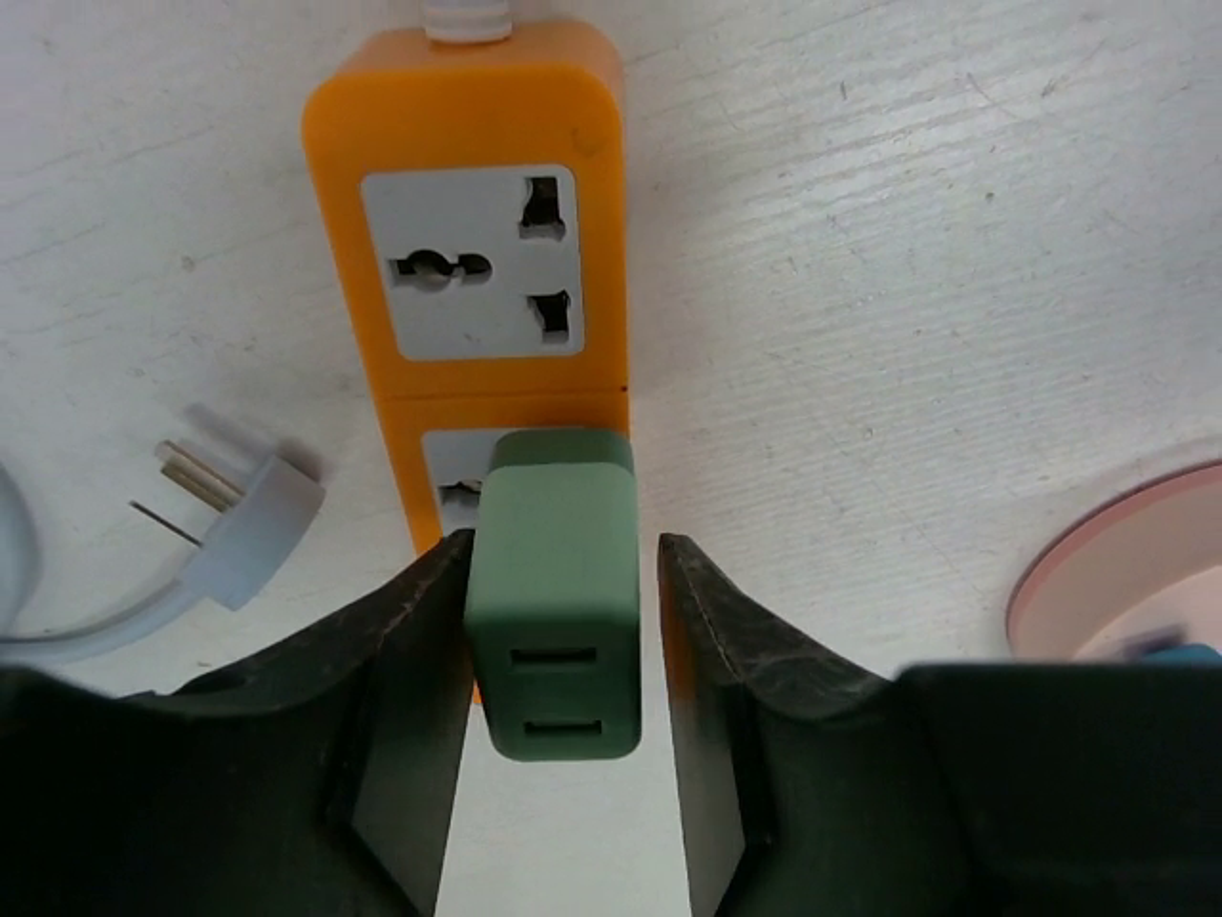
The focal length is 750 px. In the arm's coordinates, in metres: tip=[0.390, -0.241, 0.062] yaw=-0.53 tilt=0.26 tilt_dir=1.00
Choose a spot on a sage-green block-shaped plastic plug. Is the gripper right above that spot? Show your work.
Sage-green block-shaped plastic plug: at (554, 591)
Where the gripper would land: (569, 549)
Gap right in the picture ≈ -0.002 m
Gap up in the picture ≈ 0.014 m, after correcting for the viewing angle (in raw pixels, the point is below the landing spot)
Picture right, in the arm's axes = (cos(yaw), sin(yaw)) = (cos(-0.53), sin(-0.53)) = (0.863, -0.506)
Picture up, in the arm's axes = (-sin(yaw), cos(yaw)) = (0.506, 0.863)
Move = gap right × picture right + gap up × picture up = -0.002 × (0.863, -0.506) + 0.014 × (0.506, 0.863) = (0.005, 0.013) m
New position = tip + move = (0.390, -0.241) + (0.005, 0.013) = (0.395, -0.228) m
Distance to move = √(0.005² + 0.013²) = 0.014 m
Lined up (within 0.02 m)? 0.014 < 0.02, so yes
